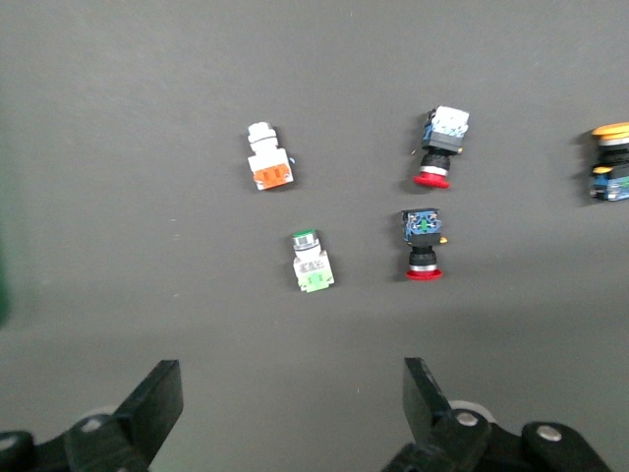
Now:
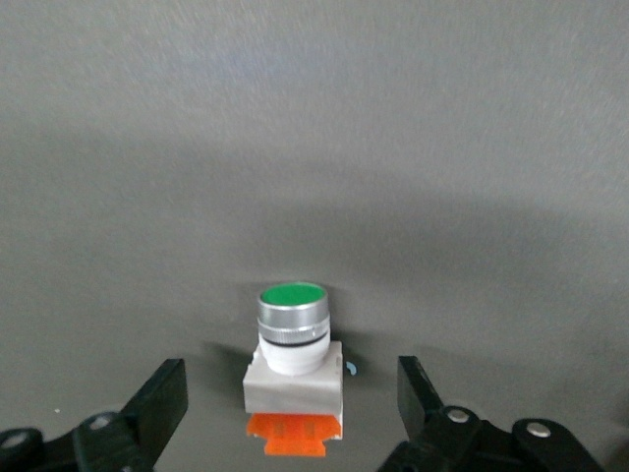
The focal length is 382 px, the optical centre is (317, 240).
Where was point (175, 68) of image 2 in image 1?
[196, 55]
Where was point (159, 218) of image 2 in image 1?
[201, 116]
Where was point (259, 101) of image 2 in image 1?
[229, 60]
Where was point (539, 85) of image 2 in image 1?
[324, 30]
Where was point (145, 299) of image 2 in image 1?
[202, 153]
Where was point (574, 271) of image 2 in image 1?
[362, 94]
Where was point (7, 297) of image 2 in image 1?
[143, 169]
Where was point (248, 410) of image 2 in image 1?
[252, 172]
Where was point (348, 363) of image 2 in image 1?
[290, 158]
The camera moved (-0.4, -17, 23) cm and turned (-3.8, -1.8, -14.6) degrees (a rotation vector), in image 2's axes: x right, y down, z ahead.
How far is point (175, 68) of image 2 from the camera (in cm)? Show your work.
Same point in image 1: (196, 55)
Lens distortion: small
Corrected for the turn = (196, 55) rotated by (3.8, 1.8, 14.6) degrees = (260, 0)
Parallax in x = 260 − 175 = 85 px
Pixels from centre = 260 − 317 = -57 px
Depth = (focal length × move right − pixels from centre × move ahead) ÷ parallax = (382 × (-0.4) − (-57) × 23) ÷ 85 = (-152.8 − (-1311)) ÷ 85 = 1158.2 ÷ 85 = 13.6 cm
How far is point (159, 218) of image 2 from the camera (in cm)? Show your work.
Same point in image 1: (201, 116)
Lens distortion: small
Corrected for the turn = (201, 116) rotated by (3.8, 1.8, 14.6) degrees = (250, 64)
Parallax in y = 64 − 218 = -154 px
Pixels from centre = 64 − 240 = -176 px
Depth = (focal length × move down − pixels from centre × move ahead) ÷ parallax = (382 × (-17) − (-176) × 23) ÷ (-154) = (-6494 − (-4048)) ÷ (-154) = -2446 ÷ (-154) = 15.9 cm
